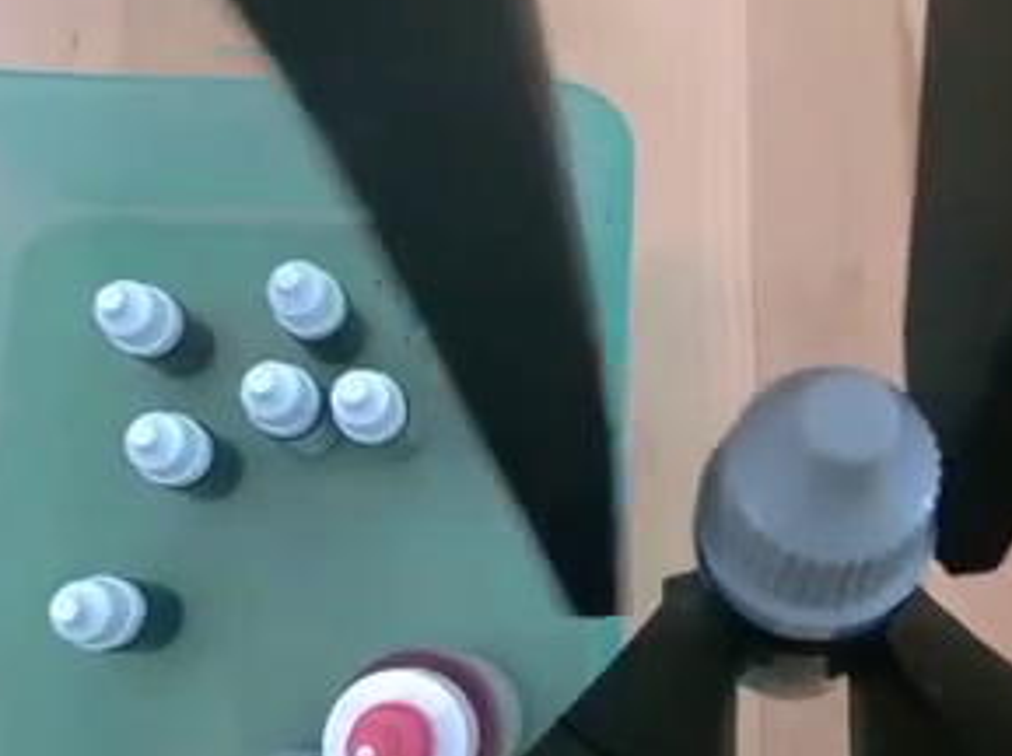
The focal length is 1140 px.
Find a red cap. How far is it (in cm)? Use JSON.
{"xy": [393, 736], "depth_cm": 20.8}
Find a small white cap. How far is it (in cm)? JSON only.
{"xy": [166, 442], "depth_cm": 27.8}
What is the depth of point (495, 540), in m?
0.317
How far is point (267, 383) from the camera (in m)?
0.281
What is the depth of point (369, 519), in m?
0.316
